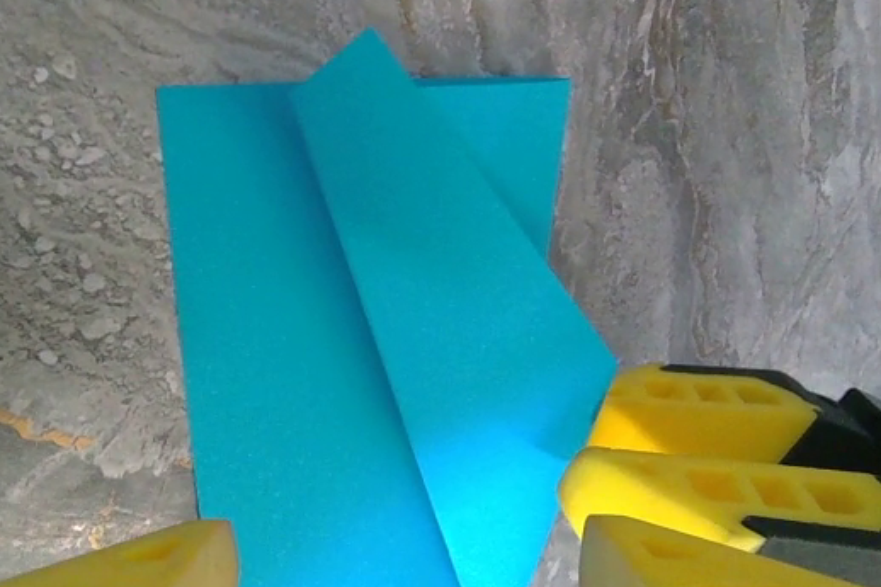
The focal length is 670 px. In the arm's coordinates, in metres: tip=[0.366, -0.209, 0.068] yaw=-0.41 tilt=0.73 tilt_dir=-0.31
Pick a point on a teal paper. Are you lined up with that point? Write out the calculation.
Teal paper: at (310, 463)
Going straight down, the gripper lands at: (228, 412)
Gap right in the image ~ 0.017 m
Gap up in the image ~ -0.019 m
Image right, in the arm's axes = (cos(yaw), sin(yaw)) = (cos(-0.41), sin(-0.41)) = (0.917, -0.399)
Image up, in the arm's axes = (-sin(yaw), cos(yaw)) = (0.399, 0.917)
Move = gap right * image right + gap up * image up = 0.017 * (0.917, -0.399) + (-0.019) * (0.399, 0.917) = (0.008, -0.024) m
Goal = tip + move = (0.366, -0.209) + (0.008, -0.024) = (0.374, -0.233) m
Distance to move = sqrt(0.008**2 + (-0.024)**2) = 0.025 m
Lined up (within 0.02 m)? 0.025 >= 0.02, so no
